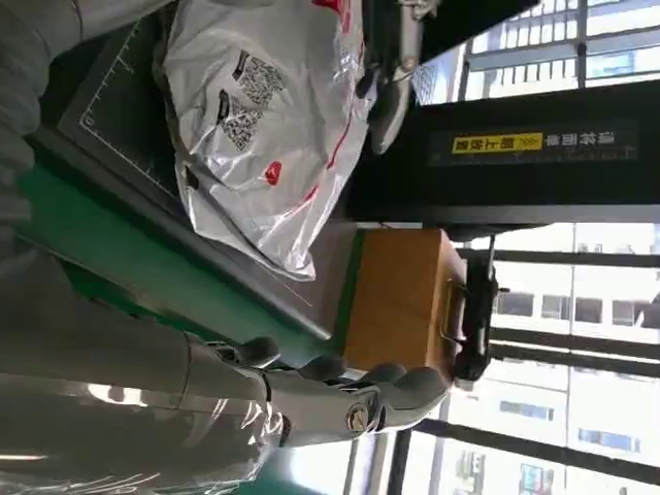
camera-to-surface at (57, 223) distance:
10.6 inches
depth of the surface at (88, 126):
9.8 inches
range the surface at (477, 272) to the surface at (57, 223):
21.0 inches
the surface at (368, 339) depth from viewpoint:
23.9 inches
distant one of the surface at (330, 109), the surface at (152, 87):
the surface at (330, 109)
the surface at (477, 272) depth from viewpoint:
25.3 inches
